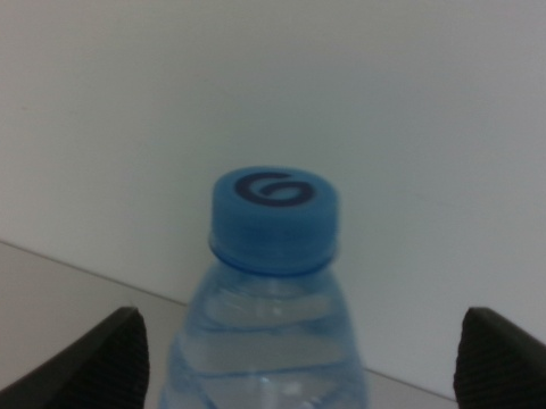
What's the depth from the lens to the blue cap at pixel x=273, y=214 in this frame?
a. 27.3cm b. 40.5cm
a. 27.3cm

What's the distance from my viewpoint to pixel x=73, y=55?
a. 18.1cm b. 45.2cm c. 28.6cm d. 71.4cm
c. 28.6cm

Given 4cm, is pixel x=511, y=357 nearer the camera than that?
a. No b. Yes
a. No

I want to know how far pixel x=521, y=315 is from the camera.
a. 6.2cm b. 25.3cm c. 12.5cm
b. 25.3cm

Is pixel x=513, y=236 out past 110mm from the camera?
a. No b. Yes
b. Yes

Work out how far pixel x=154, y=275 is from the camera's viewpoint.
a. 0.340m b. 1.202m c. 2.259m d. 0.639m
a. 0.340m

